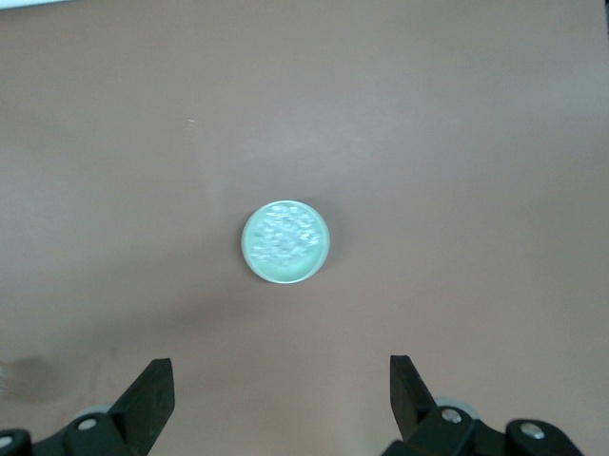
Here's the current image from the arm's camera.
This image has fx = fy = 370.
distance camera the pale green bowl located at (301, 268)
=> About 612 millimetres from the camera.
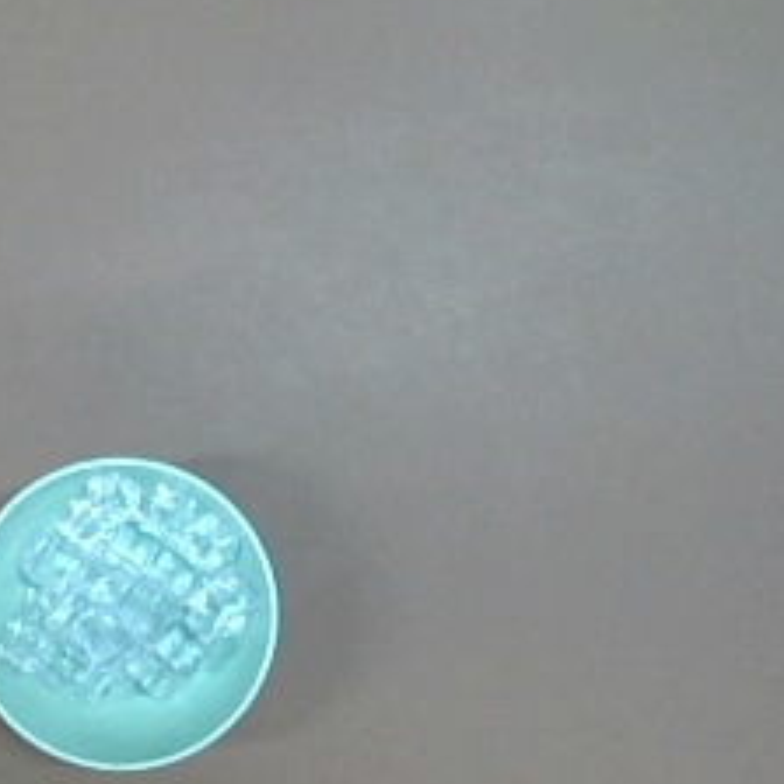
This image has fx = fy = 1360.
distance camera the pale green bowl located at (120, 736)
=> About 598 millimetres from the camera.
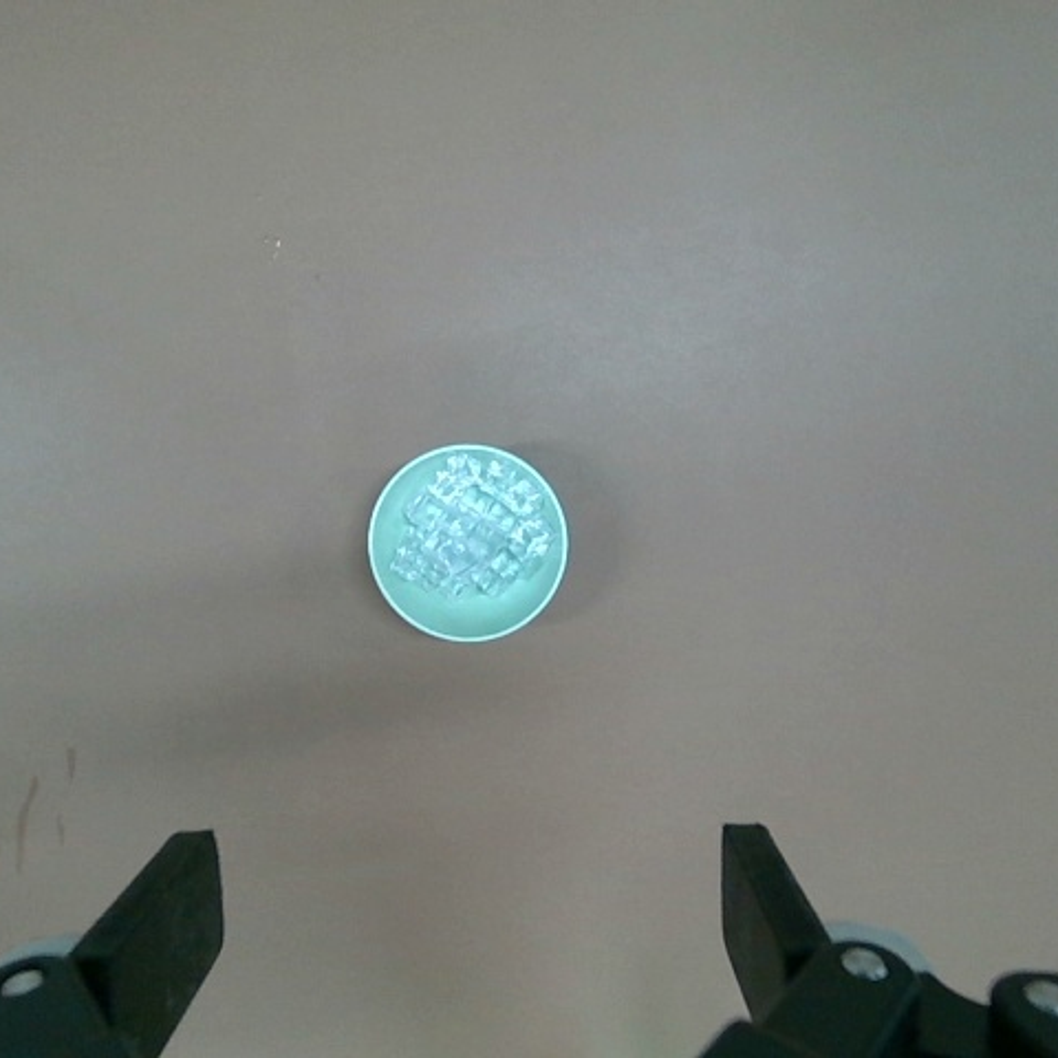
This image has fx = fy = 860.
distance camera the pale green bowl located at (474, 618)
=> About 598 millimetres from the camera.
